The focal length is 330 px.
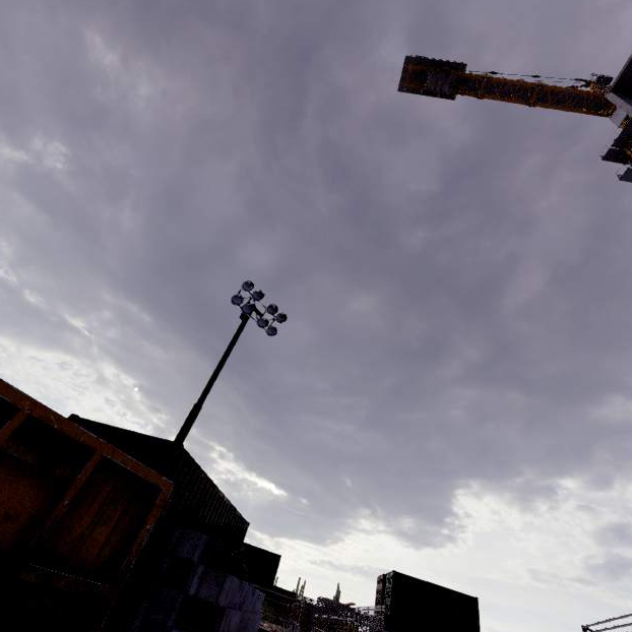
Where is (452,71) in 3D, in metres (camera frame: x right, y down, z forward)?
(14.97, -26.85, 35.65)

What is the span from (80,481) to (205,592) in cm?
335

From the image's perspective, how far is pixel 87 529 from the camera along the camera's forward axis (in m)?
3.11

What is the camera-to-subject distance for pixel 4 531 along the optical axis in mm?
2602

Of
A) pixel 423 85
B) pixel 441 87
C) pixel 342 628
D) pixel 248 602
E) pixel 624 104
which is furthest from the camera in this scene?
pixel 423 85

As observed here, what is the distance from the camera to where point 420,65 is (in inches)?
1423

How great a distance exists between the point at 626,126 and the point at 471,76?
1534 centimetres

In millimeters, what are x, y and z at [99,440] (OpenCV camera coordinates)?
(-2166, 1238, 3229)

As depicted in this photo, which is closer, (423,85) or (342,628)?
(342,628)

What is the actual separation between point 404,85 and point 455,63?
17.9 ft

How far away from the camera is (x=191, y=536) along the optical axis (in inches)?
216

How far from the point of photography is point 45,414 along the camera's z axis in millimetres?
2872

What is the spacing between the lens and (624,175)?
2814cm

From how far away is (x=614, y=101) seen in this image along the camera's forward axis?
16485 mm

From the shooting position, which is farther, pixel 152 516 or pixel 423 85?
pixel 423 85

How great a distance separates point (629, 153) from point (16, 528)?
1736 inches

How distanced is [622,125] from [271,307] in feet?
135

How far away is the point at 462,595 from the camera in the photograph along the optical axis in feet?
77.7

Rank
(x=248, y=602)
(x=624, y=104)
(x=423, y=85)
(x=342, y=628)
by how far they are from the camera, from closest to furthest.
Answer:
1. (x=248, y=602)
2. (x=342, y=628)
3. (x=624, y=104)
4. (x=423, y=85)

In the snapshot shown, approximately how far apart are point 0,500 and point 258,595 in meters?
6.78

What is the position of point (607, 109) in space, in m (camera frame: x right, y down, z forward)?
(30.74, -21.89, 34.54)

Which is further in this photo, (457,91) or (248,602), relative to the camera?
(457,91)

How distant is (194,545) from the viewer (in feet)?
17.7
